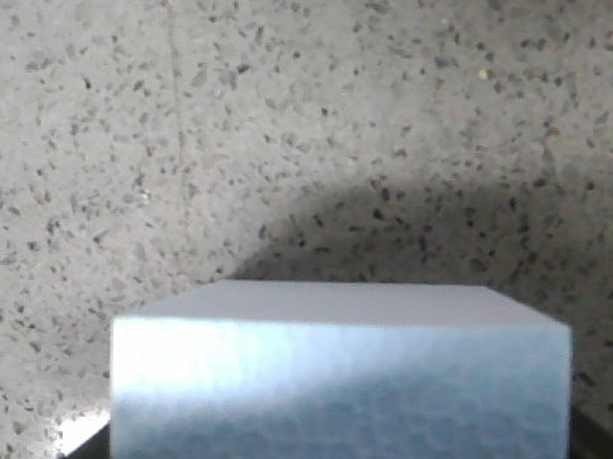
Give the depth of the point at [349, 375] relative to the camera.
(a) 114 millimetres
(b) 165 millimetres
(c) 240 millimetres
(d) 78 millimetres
d
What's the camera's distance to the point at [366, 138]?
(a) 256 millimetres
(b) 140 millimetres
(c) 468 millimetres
b
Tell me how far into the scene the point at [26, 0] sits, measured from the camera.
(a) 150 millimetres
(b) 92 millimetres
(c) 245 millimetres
a
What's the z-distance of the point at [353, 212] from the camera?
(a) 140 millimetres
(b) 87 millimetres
a
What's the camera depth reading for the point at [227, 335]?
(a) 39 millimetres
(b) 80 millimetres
b
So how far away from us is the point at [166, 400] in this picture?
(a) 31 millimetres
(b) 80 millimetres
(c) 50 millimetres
b
